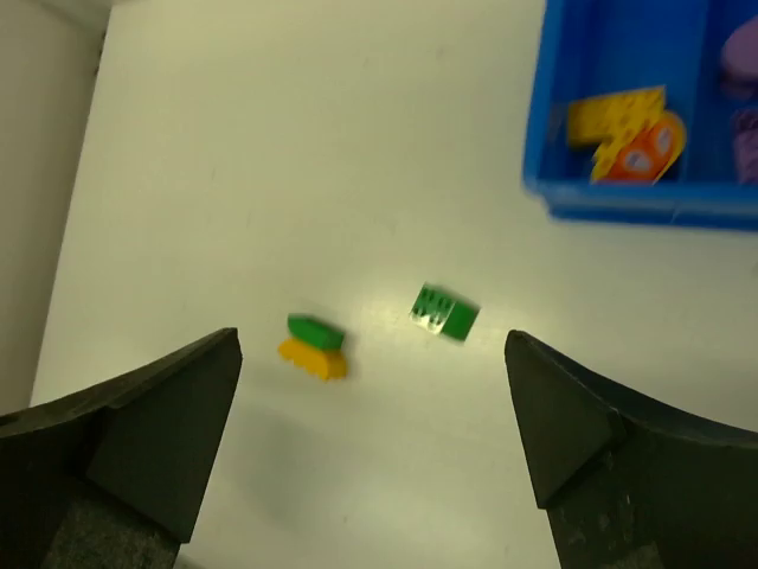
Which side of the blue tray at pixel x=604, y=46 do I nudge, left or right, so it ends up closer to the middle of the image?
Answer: right
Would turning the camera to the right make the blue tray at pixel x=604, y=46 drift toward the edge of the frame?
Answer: no
